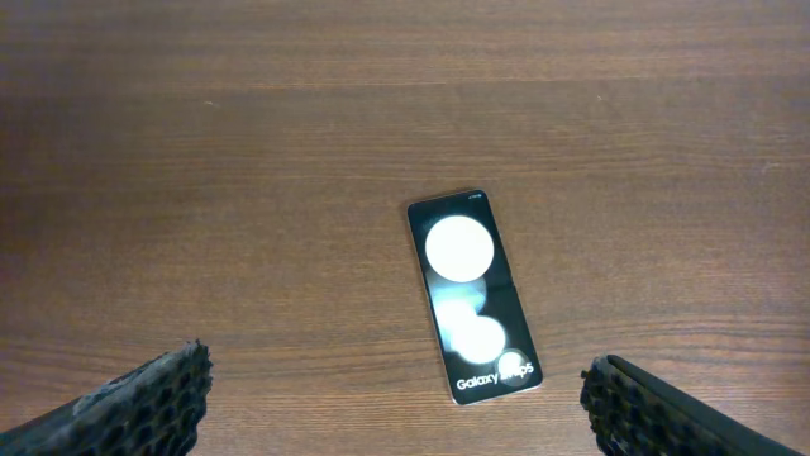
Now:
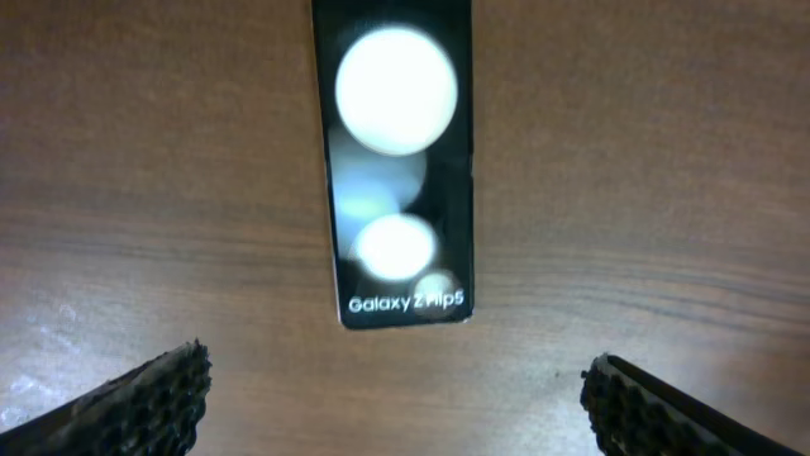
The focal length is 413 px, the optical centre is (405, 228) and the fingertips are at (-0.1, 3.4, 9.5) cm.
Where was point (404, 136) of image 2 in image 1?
[469, 270]
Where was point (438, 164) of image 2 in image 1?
[491, 282]
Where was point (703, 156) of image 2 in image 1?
[650, 250]
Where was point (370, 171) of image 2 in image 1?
[454, 293]
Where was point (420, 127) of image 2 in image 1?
[477, 263]
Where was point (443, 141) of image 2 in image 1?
[491, 269]
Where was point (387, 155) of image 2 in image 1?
[461, 282]
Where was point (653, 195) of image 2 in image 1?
[631, 279]
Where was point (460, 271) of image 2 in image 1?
[525, 349]
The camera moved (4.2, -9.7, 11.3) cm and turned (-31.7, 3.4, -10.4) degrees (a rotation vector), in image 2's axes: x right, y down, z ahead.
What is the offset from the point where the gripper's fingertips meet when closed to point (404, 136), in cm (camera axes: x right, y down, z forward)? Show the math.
In image 1: (469, 270)
Lens distortion: small
Without the rotation = (469, 270) rotated by (31.7, -3.4, 10.4) degrees = (462, 40)
Shift in y = 40 - 136 = -96 px
Pixels from centre = 40 - 228 = -188 px
Depth = (focal length * move down - pixels from centre * move ahead) / shift = (413 * (-9.7) - (-188) * 11.3) / (-96) = (-4006.1 - (-2124.4)) / (-96) = -1881.7 / (-96) = 19.6 cm
Right of the camera = (x - centre x) * depth / focal length = (404 - 405) * 19.6 / 413 = 0.0 cm
Down from the camera = (y - centre y) * depth / focal length = (136 - 228) * 19.6 / 413 = -4.4 cm
Offset = (right, down, depth) - fingertips = (0.0, -4.4, 19.6) - (-0.1, 3.4, 9.5) = (0.1, -7.8, 10.1) cm
Would the fingertips close on that exact spot? no
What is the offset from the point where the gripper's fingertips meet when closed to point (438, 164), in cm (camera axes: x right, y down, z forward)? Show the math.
In image 1: (491, 282)
Lens distortion: small
Without the rotation = (491, 282) rotated by (31.7, -3.4, 10.4) degrees = (481, 58)
Shift in y = 58 - 164 = -106 px
Pixels from centre = 58 - 228 = -170 px
Depth = (focal length * move down - pixels from centre * move ahead) / shift = (413 * (-9.7) - (-170) * 11.3) / (-106) = (-4006.1 - (-1921)) / (-106) = -2085.1 / (-106) = 19.7 cm
Right of the camera = (x - centre x) * depth / focal length = (438 - 405) * 19.7 / 413 = 1.6 cm
Down from the camera = (y - centre y) * depth / focal length = (164 - 228) * 19.7 / 413 = -3.1 cm
Offset = (right, down, depth) - fingertips = (1.6, -3.1, 19.7) - (-0.1, 3.4, 9.5) = (1.7, -6.5, 10.2) cm
Would the fingertips close on that exact spot? no
